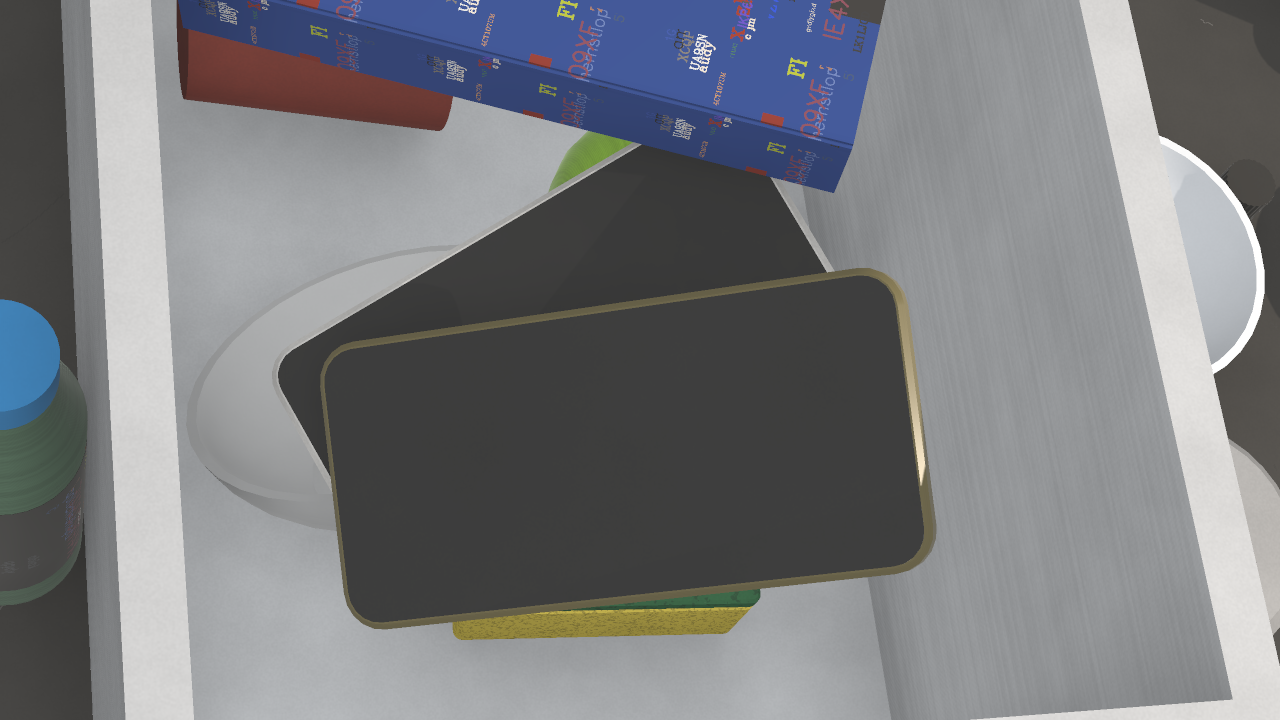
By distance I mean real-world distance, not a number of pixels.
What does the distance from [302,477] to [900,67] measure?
0.220 m

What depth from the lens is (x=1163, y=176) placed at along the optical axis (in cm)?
59.0

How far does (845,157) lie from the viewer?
23.91 inches

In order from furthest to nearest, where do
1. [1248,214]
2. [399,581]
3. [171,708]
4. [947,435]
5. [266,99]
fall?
[1248,214] > [266,99] > [947,435] > [399,581] > [171,708]

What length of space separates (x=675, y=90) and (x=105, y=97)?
0.483 ft

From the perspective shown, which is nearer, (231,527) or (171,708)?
(171,708)

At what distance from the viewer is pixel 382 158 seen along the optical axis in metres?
0.786

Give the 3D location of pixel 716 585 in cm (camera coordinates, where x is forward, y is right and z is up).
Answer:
(59.5, 1.9, -5.7)

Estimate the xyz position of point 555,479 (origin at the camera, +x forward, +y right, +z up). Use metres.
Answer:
(0.607, -0.022, -0.031)

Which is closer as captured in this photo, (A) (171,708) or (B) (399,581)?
(A) (171,708)

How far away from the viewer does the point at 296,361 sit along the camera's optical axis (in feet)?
2.086

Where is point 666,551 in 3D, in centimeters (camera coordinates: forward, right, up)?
(59.9, 0.7, -4.8)

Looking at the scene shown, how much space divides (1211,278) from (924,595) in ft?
0.623

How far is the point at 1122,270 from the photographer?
586 millimetres

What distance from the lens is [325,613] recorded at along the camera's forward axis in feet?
2.371

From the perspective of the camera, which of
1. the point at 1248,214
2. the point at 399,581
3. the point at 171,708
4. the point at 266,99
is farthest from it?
the point at 1248,214

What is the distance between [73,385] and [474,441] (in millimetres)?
107

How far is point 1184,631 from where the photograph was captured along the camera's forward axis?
56.1 centimetres

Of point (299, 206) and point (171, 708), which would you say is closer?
point (171, 708)

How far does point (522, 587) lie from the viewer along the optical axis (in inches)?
23.99

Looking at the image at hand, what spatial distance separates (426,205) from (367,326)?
0.153 metres

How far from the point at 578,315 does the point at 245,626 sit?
17.6cm

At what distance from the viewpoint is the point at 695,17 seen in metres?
0.610
